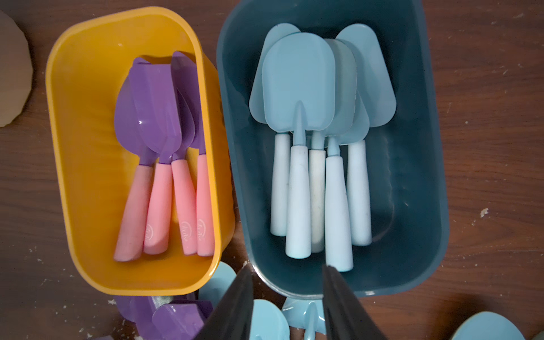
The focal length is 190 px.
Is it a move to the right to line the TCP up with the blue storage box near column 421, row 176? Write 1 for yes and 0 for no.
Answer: 1
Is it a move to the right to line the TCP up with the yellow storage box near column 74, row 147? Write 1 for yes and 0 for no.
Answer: 0
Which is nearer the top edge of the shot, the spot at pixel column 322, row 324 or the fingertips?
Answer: The fingertips are nearer the top of the shot than the spot at pixel column 322, row 324.
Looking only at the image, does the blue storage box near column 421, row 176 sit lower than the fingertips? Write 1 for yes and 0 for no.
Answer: 0.
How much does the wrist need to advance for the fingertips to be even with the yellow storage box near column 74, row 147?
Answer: Estimated 0.133 m.
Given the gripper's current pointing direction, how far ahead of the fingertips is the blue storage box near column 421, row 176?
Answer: Estimated 0.093 m.
